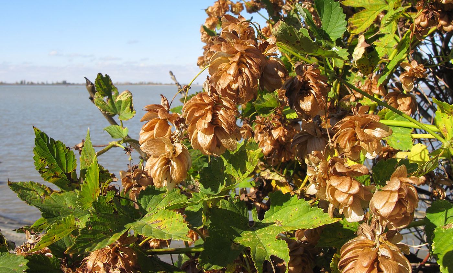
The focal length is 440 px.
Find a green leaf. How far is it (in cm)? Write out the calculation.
Location: (50, 202)
Endpoints: (7, 183), (86, 218)
Size in the image = √((86 − 7)² + (218 − 183)²) = 86 px
True size ≈ 5.8 cm
Distance = focal length × true size / size in the image = 440 × 5.8 / 86 = 29.7 cm
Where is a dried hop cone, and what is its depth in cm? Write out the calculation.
Location: (235, 69)
Endpoints: (233, 101), (236, 37)
Size in the image = √((236 − 233)² + (101 − 37)²) = 64 px
True size ≈ 3.4 cm
Distance = focal length × true size / size in the image = 440 × 3.4 / 64 = 23.4 cm
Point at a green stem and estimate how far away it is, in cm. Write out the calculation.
Location: (394, 110)
Endpoints: (335, 76), (447, 141)
Size in the image = √((447 − 335)² + (141 − 76)²) = 129 px
True size ≈ 8.3 cm
Distance = focal length × true size / size in the image = 440 × 8.3 / 129 = 28.3 cm
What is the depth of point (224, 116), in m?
0.229
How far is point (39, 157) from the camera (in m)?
0.303
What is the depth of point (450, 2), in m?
0.354
